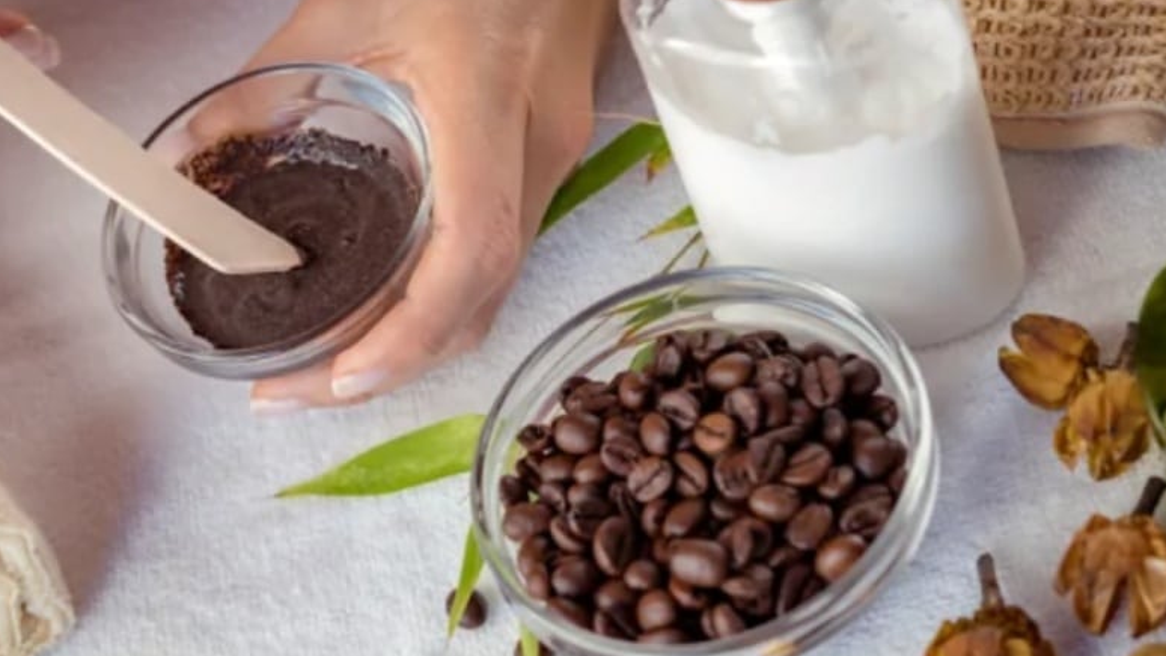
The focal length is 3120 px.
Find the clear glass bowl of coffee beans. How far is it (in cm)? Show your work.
Location: (704, 475)
Edges: (487, 561), (924, 391)
Apparent size = sqrt((924 - 487)^2 + (561 - 391)^2) = 469 px
Actual size ≈ 9.5 cm
Distance from the camera = focal length * actual size / apparent size = 3120 * 9.5 / 469 = 63.2 cm
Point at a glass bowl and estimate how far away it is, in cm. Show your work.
Location: (609, 355)
Edges: (487, 561), (910, 355)
Apparent size = sqrt((910 - 487)^2 + (561 - 355)^2) = 470 px
Actual size ≈ 9.8 cm
Distance from the camera = focal length * actual size / apparent size = 3120 * 9.8 / 470 = 65.1 cm
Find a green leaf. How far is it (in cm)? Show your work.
Location: (399, 462)
Edges: (277, 495), (481, 430)
Apparent size = sqrt((481 - 277)^2 + (495 - 430)^2) = 214 px
Actual size ≈ 4.7 cm
Distance from the camera = focal length * actual size / apparent size = 3120 * 4.7 / 214 = 68.5 cm
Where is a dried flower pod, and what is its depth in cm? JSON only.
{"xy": [1123, 569], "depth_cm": 61.7}
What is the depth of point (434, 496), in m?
0.694
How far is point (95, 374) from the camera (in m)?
0.740
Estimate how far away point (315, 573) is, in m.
0.690
